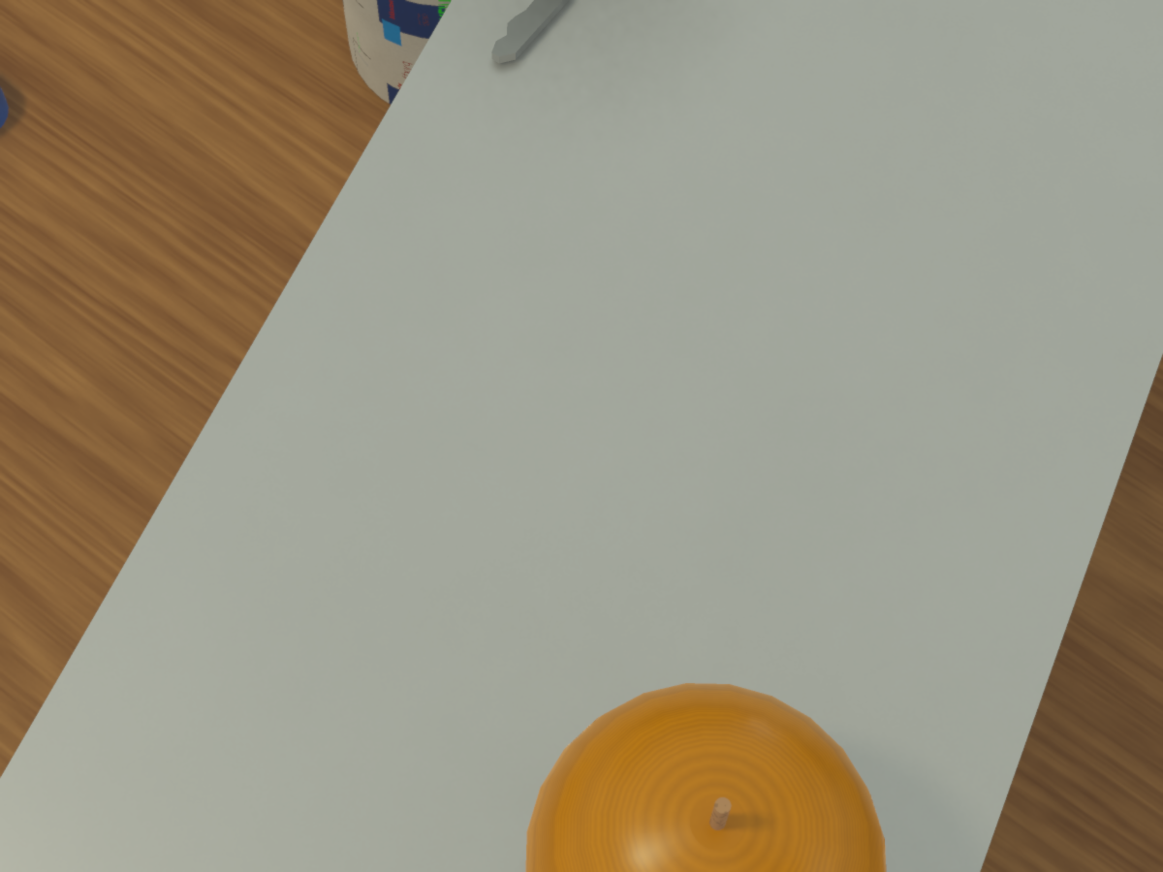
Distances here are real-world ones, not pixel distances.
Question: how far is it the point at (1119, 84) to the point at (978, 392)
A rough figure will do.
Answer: around 9 centimetres

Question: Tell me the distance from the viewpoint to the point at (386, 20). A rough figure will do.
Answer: around 64 centimetres

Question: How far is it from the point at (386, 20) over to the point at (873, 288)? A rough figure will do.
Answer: around 27 centimetres

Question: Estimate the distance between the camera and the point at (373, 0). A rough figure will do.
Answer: around 63 centimetres

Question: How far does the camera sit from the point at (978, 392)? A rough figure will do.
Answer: around 40 centimetres

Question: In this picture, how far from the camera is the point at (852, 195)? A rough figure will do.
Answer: around 42 centimetres

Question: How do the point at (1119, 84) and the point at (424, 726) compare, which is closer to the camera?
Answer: the point at (424, 726)

